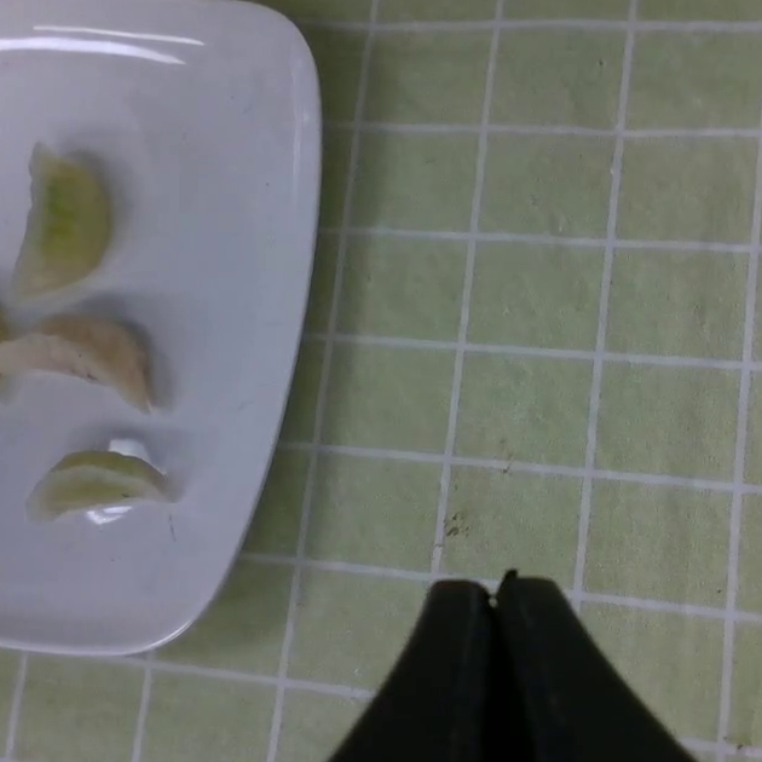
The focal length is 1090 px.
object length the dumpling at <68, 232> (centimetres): 4.8
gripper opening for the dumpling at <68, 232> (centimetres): 2.9
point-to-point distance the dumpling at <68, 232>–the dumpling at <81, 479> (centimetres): 9.0
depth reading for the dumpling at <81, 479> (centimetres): 37.8
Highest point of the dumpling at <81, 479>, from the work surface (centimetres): 1.6
